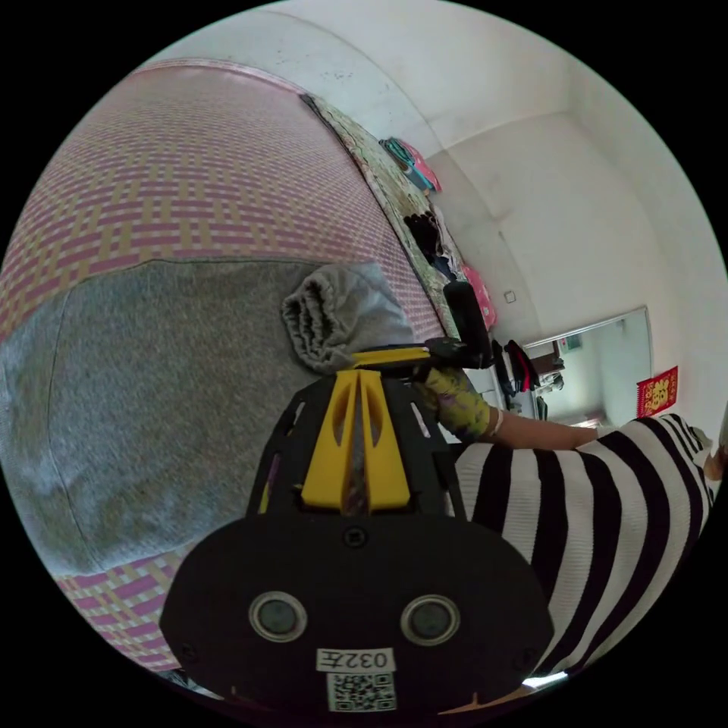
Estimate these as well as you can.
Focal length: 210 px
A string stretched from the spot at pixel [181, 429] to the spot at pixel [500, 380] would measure 86 inches.
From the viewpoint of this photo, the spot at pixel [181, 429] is 6 inches away.
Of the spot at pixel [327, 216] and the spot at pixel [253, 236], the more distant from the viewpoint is the spot at pixel [327, 216].
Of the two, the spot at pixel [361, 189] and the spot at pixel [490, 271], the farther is the spot at pixel [490, 271].
